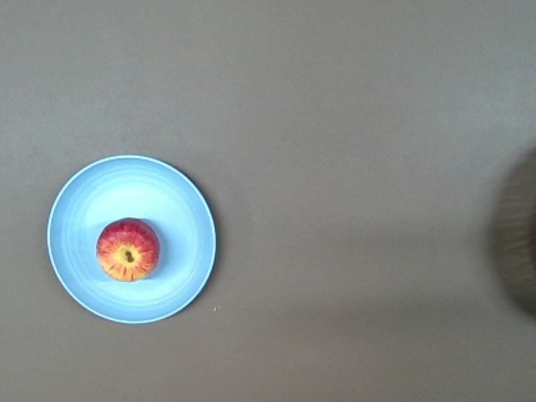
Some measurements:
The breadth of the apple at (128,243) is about 0.068m.
